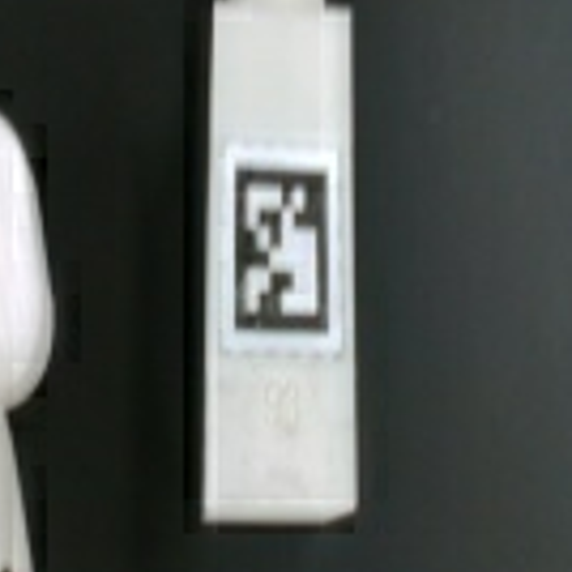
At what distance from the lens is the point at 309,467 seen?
0.135m

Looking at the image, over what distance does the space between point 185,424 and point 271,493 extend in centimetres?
3.8

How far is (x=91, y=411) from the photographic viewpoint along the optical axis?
16.2cm

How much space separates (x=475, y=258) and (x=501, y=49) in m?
0.036

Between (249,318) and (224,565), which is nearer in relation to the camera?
(249,318)

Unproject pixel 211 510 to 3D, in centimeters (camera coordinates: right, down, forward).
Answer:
(-1.5, 2.5, 13.2)

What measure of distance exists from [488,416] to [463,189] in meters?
0.034

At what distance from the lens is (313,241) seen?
143mm

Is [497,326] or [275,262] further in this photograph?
[497,326]

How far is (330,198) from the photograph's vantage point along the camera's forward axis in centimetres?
14.5

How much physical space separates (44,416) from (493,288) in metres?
0.116

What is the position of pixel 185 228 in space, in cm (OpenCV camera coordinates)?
(-2.6, -0.8, 17.1)

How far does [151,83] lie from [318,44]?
1.96 inches

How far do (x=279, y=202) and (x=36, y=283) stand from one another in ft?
0.173

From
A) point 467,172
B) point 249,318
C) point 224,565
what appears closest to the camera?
point 249,318

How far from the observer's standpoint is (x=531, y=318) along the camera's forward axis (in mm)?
180

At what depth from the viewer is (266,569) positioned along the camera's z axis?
16.2 cm

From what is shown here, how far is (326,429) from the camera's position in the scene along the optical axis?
137 millimetres

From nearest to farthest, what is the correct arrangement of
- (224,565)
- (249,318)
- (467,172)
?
1. (249,318)
2. (224,565)
3. (467,172)

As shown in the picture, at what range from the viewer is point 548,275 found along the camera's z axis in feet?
0.600

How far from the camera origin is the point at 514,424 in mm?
176

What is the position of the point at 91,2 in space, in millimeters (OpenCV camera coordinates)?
(-51, -42, 176)

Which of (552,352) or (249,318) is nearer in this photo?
(249,318)
